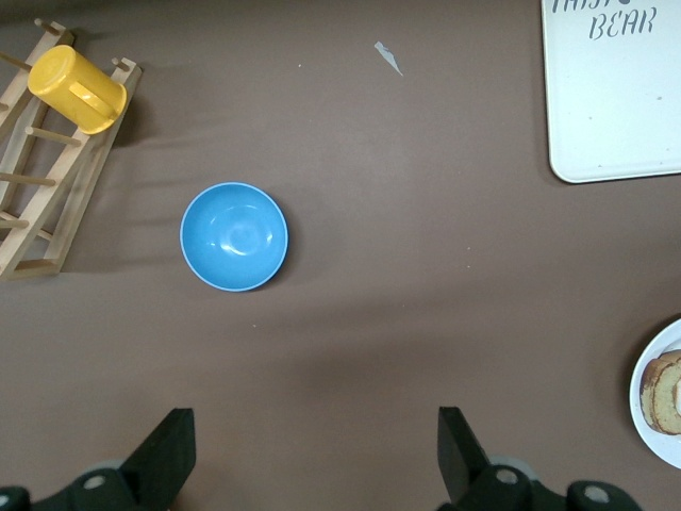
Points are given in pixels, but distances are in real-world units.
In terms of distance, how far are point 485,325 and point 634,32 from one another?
42.0 cm

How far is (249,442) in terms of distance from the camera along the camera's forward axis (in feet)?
1.925

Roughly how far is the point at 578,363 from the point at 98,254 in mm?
681

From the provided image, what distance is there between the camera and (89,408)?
59.1 cm

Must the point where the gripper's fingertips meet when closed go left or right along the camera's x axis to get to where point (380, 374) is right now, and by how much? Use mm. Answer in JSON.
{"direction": "right", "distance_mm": 61}

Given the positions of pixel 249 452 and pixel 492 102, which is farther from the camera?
pixel 249 452

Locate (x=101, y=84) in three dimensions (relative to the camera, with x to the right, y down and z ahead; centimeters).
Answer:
(-27.9, -20.2, 47.0)

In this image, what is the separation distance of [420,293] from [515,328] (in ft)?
0.453

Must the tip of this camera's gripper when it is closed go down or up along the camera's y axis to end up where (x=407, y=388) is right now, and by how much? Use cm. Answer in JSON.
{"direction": "down", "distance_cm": 11.5}

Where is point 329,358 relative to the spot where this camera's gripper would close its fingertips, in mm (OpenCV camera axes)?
(-10, 73, 408)

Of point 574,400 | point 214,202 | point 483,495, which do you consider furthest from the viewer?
point 574,400

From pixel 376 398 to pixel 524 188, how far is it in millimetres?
348

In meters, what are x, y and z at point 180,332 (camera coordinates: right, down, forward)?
(-0.230, 0.102, 0.577)

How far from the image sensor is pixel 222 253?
0.550 metres

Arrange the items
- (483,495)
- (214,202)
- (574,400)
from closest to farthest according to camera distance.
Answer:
(483,495)
(214,202)
(574,400)

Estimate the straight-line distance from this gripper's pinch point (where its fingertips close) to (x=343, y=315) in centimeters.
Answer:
40.2

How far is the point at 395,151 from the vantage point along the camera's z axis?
54.5 centimetres

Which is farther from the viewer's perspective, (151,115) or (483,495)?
(151,115)

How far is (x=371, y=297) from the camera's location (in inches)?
22.15

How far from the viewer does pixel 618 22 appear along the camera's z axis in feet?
1.709

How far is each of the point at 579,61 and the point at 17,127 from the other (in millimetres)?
739

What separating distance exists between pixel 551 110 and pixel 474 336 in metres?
0.315

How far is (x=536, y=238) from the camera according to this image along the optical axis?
1.798 ft

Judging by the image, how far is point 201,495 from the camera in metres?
0.597

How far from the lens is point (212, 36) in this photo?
54.1 cm

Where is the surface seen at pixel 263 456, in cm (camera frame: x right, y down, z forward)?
(-11.6, 28.1, 58.8)

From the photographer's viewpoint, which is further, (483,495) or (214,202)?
(214,202)
